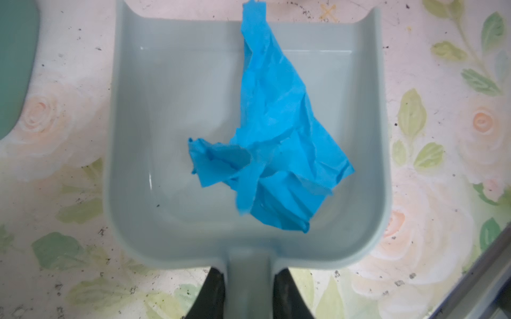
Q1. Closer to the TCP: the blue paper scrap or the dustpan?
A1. blue paper scrap

